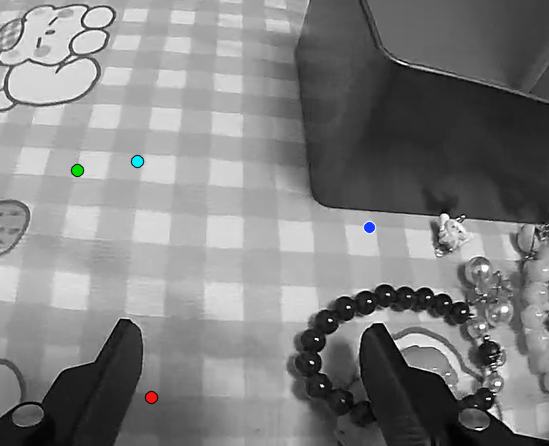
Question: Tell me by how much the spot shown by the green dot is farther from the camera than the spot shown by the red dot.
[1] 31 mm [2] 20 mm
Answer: [1]

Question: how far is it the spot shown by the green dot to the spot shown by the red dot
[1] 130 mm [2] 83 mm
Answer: [2]

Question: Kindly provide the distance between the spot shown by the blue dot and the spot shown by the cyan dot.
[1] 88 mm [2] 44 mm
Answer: [1]

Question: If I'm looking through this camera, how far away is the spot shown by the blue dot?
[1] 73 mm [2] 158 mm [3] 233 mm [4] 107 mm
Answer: [2]

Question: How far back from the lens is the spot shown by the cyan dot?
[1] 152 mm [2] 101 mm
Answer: [1]

